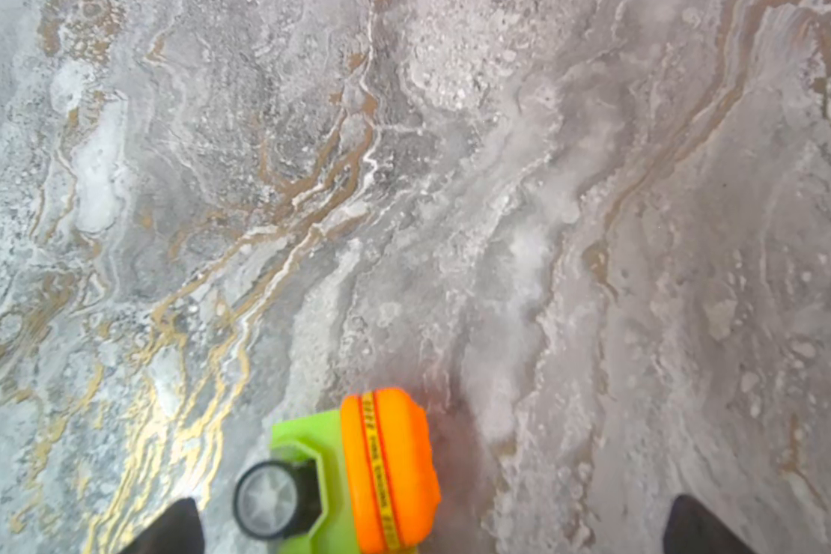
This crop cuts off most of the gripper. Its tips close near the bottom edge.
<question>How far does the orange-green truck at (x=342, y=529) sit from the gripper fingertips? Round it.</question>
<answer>2cm</answer>
